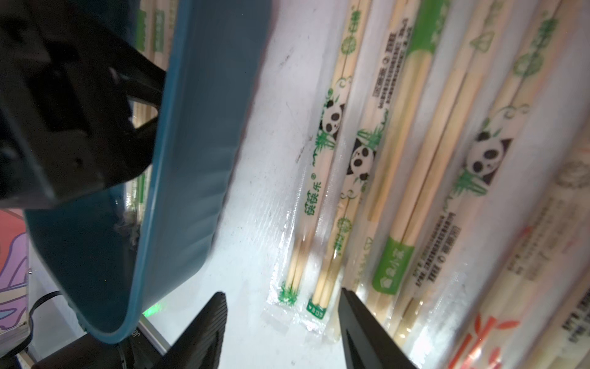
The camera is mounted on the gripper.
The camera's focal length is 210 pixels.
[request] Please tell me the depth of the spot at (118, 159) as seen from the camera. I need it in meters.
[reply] about 0.090 m
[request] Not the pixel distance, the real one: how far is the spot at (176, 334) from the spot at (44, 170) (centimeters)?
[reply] about 20.0 cm
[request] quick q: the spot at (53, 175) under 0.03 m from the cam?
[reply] no
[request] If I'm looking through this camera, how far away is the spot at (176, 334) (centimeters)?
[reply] about 20.0 cm
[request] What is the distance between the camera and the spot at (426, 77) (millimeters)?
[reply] about 95 mm
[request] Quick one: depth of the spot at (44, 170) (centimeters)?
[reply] about 6.2 cm
